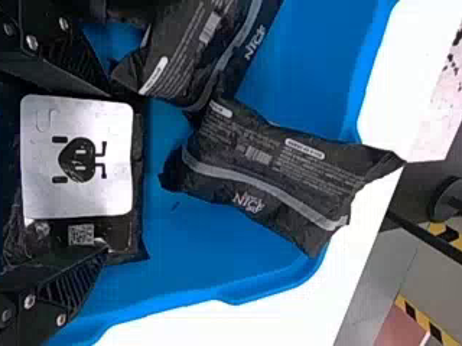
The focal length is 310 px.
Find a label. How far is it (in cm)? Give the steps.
Location: (77, 185)
Edge pixels: (76, 100), (76, 216)
Size in pixels = 216 - 100 = 116 px
Actual size ≈ 6.4 cm
Depth = focal length * actual size / size in pixels = 310 * 6.4 / 116 = 17.1 cm
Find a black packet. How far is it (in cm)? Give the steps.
Location: (260, 167)
Edge pixels: (195, 132), (350, 204)
Size in pixels = sqrt((350 - 195)^2 + (204 - 132)^2) = 171 px
Actual size ≈ 10.0 cm
Depth = focal length * actual size / size in pixels = 310 * 10.0 / 171 = 18.1 cm
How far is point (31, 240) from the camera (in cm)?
16.9
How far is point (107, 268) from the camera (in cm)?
20.1
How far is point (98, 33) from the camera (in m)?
0.176
